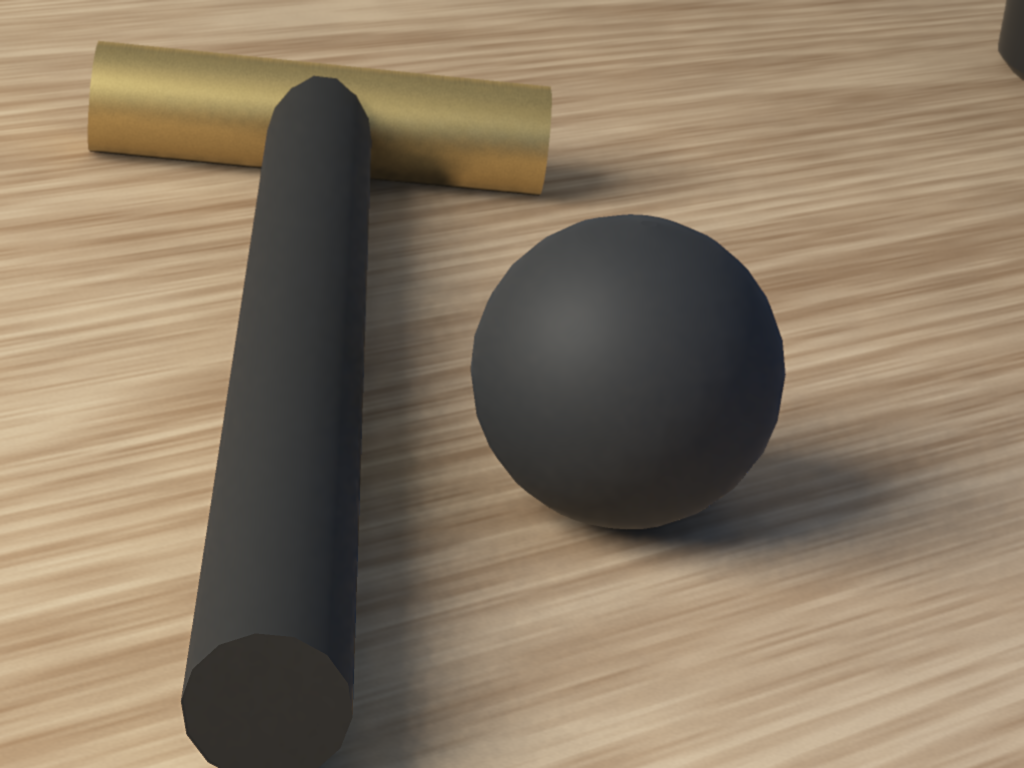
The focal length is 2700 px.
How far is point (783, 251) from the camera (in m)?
0.648
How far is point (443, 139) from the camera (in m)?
0.648
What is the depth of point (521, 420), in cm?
47.0
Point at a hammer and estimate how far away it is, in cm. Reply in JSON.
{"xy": [298, 350], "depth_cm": 48.8}
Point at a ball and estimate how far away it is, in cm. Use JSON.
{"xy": [628, 371], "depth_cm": 46.0}
